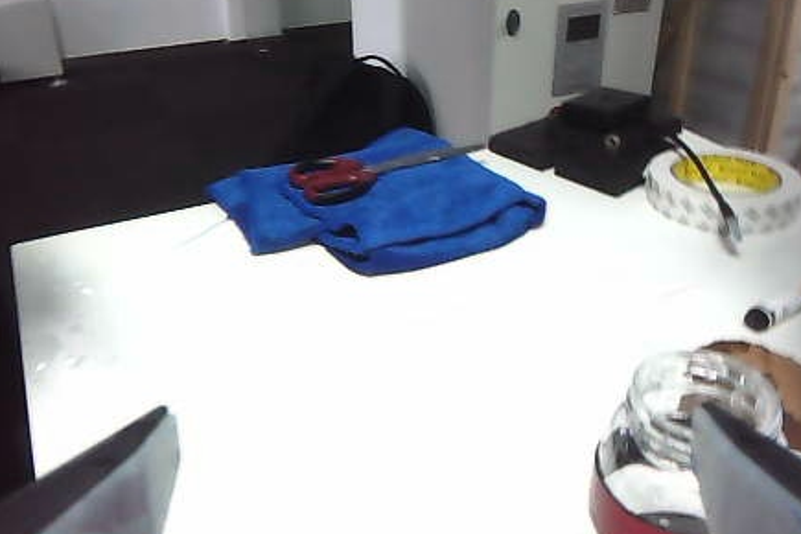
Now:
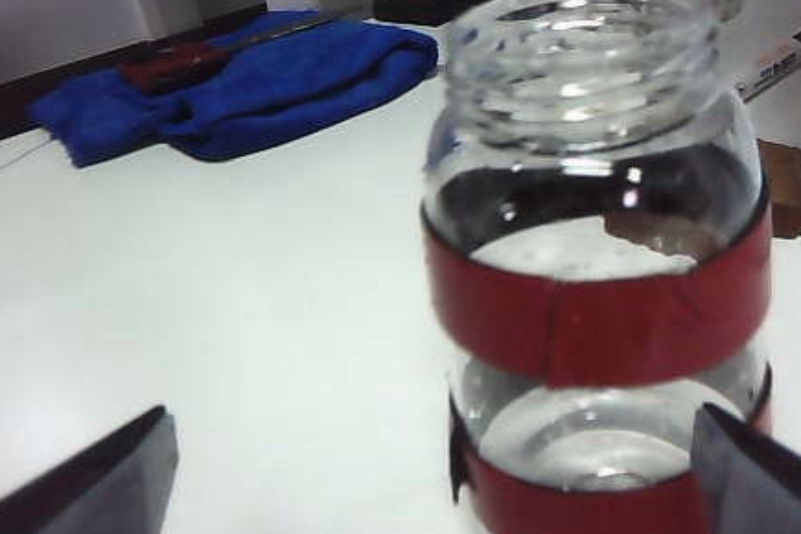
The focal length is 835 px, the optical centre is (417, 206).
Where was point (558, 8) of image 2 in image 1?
[697, 382]
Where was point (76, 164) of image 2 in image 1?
[253, 252]
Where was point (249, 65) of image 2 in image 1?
[399, 199]
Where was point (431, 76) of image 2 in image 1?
[536, 229]
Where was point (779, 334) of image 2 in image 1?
hidden
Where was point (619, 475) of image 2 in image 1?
out of view
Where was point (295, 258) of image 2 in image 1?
[434, 386]
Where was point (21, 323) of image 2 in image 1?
[232, 396]
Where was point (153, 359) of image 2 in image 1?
[336, 452]
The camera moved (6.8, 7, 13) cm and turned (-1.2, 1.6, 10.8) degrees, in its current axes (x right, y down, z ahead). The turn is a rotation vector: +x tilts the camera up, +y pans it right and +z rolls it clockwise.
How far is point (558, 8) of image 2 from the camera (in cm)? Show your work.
In image 1: (697, 382)
Lens distortion: small
With the camera's turn undone = (697, 382) rotated by (1.2, -1.6, -10.8) degrees = (696, 310)
Shift in y = 310 − 8 = 302 px
Pixels from centre = 310 − 206 = 104 px
Depth = (focal length × move down − pixels from centre × move ahead) / shift = (835 × 7 − 104 × 13) / 302 = (5845 − 1352) / 302 = 4493 / 302 = 14.9 cm
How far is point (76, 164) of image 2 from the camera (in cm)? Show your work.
In image 1: (253, 252)
Lens distortion: small
With the camera's turn undone = (253, 252) rotated by (1.2, -1.6, -10.8) degrees = (239, 267)
Shift in x = 239 − 76 = 163 px
Pixels from centre = 239 − 417 = -178 px
Depth = (focal length × move right − pixels from centre × move ahead) / shift = (835 × 6.8 − (-178) × 13) / 163 = (5678 − (-2314)) / 163 = 7992 / 163 = 49.0 cm
